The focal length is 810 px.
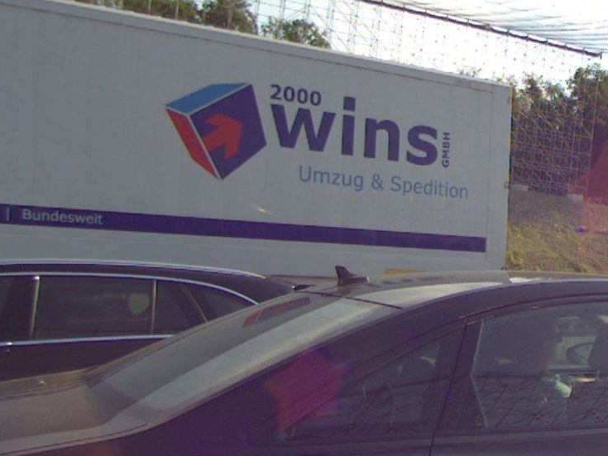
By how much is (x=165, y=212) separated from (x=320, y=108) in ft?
6.00

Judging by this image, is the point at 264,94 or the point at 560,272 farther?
the point at 560,272

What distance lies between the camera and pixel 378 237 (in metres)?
8.82

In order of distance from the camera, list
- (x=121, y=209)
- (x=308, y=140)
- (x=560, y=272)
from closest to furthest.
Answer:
1. (x=121, y=209)
2. (x=308, y=140)
3. (x=560, y=272)

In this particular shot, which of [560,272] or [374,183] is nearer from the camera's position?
[374,183]

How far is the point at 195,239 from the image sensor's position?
825cm

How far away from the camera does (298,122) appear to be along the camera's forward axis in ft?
28.1

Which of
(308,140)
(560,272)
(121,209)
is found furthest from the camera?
(560,272)

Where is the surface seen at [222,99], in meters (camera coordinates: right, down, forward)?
(-0.74, -1.18, 8.33)

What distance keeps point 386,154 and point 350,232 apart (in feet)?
3.03

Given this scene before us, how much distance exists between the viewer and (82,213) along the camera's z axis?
795 cm

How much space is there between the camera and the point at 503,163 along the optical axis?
30.6 ft

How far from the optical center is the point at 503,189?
30.6ft

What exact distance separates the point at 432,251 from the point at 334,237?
1149 mm

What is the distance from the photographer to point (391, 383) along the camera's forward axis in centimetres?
329

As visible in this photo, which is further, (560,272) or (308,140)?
(560,272)

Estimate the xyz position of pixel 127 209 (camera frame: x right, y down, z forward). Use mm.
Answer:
(-1549, -149, 8080)

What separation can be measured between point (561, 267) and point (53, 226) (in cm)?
7075

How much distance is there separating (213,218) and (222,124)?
34.3 inches

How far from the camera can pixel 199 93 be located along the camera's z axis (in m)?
8.27

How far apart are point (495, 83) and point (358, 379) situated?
6.87 meters

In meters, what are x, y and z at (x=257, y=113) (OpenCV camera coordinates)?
(-0.42, -1.08, 8.46)

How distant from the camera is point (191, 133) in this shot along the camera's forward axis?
8.26 metres
